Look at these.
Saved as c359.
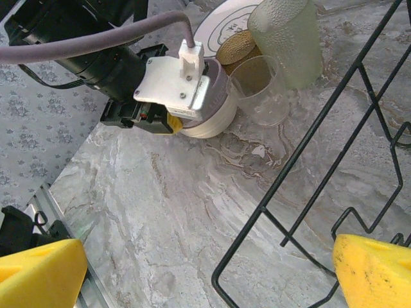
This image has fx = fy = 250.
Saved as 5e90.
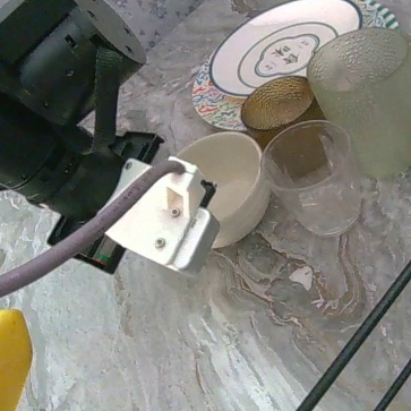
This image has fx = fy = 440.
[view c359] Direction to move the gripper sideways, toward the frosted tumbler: right.
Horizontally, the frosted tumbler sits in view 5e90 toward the right.
